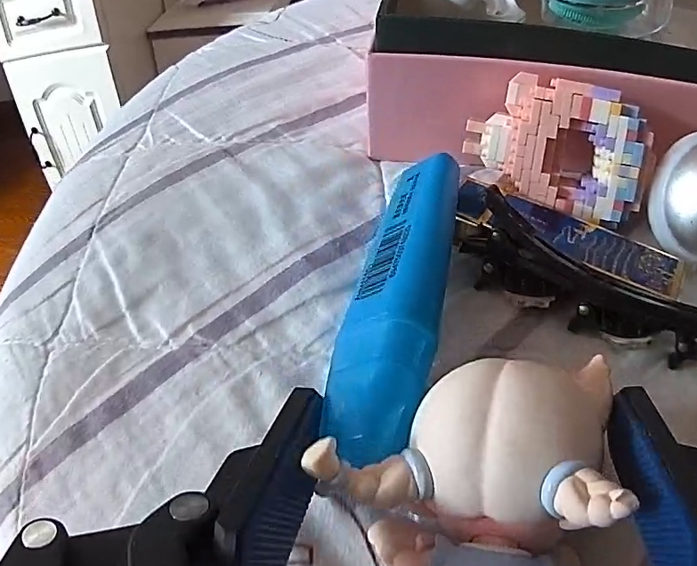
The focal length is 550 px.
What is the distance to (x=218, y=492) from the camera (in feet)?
0.276

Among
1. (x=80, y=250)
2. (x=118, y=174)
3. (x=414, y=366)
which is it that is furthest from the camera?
(x=118, y=174)

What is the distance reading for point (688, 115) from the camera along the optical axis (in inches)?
6.63

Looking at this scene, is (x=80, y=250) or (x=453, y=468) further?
(x=80, y=250)

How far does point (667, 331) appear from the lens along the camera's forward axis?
14.3cm

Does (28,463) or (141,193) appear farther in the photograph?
(141,193)

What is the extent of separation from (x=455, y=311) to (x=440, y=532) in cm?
7.3

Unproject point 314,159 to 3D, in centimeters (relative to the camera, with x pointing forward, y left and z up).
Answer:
(20.5, 1.4, 4.6)

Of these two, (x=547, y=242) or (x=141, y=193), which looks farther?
(x=141, y=193)

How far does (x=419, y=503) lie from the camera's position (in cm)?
9.6

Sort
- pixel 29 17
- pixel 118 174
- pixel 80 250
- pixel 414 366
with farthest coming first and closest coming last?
pixel 29 17 → pixel 118 174 → pixel 80 250 → pixel 414 366

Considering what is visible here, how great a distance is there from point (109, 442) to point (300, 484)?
0.208ft

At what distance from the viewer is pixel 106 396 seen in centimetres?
14.1

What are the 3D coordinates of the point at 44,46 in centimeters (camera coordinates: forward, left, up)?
(89.7, 63.0, 44.2)

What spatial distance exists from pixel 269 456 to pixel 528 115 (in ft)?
0.428

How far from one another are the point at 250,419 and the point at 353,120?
0.137 meters

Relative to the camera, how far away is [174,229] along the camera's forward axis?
18.2cm

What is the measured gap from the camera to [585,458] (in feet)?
0.291

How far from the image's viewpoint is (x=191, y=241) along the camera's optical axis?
178 mm

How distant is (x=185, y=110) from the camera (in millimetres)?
235

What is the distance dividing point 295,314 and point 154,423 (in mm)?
50

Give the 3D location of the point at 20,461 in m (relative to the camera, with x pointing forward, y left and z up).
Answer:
(0.129, 0.095, -0.050)

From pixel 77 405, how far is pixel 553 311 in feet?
0.461
